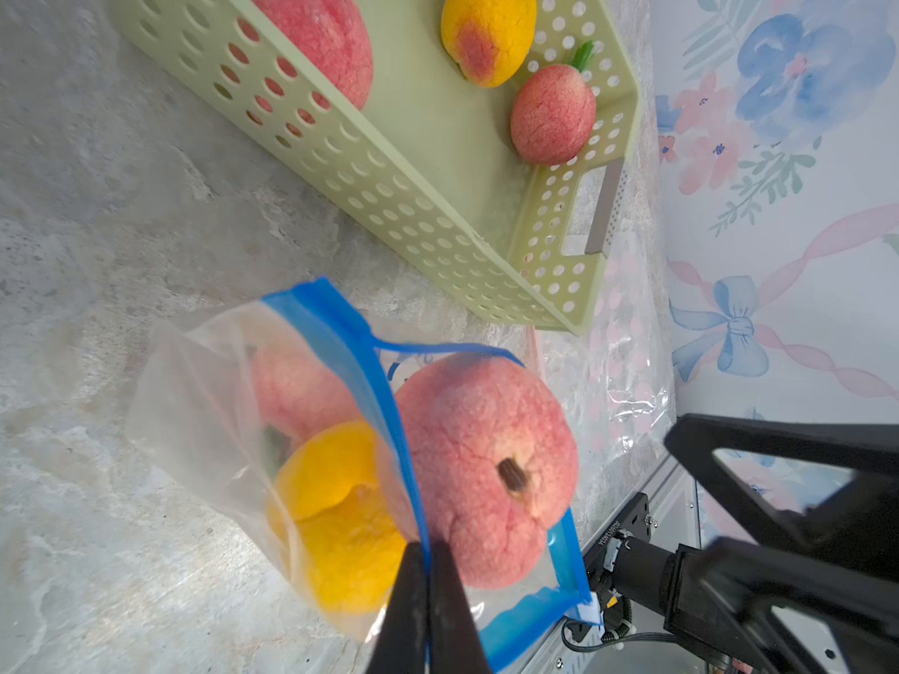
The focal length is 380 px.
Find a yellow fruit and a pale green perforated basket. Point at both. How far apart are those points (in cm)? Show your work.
Yellow fruit: pixel (487, 29), depth ≈ 25.2 cm
Pale green perforated basket: pixel (427, 212), depth ≈ 18.7 cm
Difference across the image ≈ 14.1 cm
Depth difference = 25.2 − 18.7 = 6.5 cm
Straight-line distance = √(difference across the image² + depth difference²) = √(14.1² + 6.5²) = 15.5 cm
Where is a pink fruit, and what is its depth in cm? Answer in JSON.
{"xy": [494, 455], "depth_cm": 9.4}
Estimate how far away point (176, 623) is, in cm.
18.2
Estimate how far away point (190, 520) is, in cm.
18.4
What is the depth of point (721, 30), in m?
0.490
